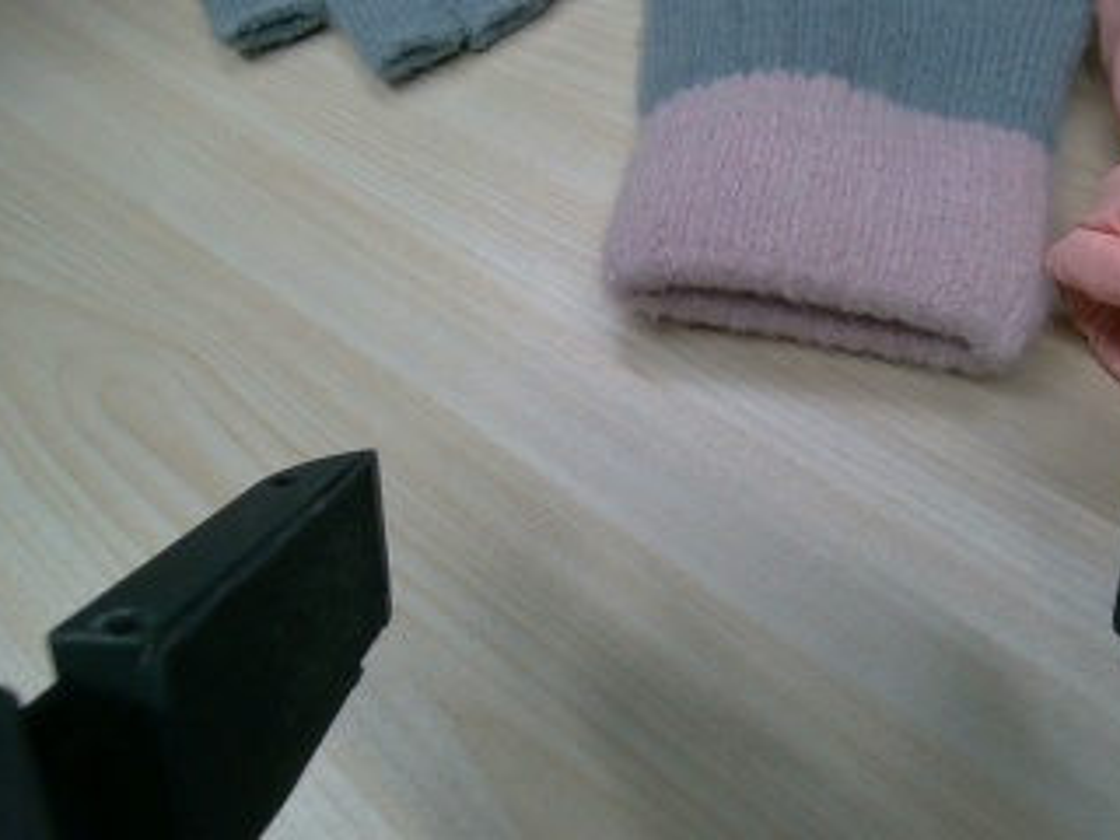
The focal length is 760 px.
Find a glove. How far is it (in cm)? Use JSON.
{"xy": [831, 211], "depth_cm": 13.6}
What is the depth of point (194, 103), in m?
0.197
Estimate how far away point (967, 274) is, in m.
0.131
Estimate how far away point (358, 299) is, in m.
0.162
